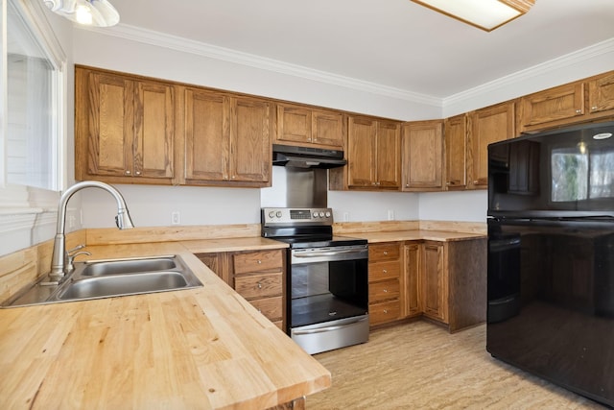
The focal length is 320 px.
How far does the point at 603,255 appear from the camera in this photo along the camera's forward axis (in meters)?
1.83

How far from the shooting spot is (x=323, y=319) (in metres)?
2.70

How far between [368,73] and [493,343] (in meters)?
2.69

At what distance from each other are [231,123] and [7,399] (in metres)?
2.47

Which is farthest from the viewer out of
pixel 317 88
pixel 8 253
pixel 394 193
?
pixel 394 193

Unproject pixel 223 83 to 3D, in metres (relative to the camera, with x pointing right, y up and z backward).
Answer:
(-0.74, 1.08, -2.81)

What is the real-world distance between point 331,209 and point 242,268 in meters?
1.31

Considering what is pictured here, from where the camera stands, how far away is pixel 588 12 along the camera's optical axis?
223 centimetres

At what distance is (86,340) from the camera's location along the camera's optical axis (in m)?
0.75

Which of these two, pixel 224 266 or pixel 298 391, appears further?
pixel 224 266

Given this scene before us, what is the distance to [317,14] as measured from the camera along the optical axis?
7.49 ft

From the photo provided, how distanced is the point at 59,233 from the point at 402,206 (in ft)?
11.6

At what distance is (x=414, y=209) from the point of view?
4184 millimetres

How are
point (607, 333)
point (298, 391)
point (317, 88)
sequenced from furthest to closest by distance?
point (317, 88), point (607, 333), point (298, 391)

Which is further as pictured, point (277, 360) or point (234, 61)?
point (234, 61)

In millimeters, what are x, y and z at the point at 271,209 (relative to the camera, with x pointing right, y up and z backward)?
(-338, -46, -3078)

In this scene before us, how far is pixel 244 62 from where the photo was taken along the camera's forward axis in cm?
292

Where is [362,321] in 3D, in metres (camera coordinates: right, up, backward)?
(0.49, -1.04, -2.85)

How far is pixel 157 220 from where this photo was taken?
2.72 meters

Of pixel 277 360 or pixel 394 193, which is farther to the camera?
pixel 394 193

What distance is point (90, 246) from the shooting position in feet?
7.97

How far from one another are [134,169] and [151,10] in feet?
3.72

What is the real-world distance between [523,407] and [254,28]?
3.17 m
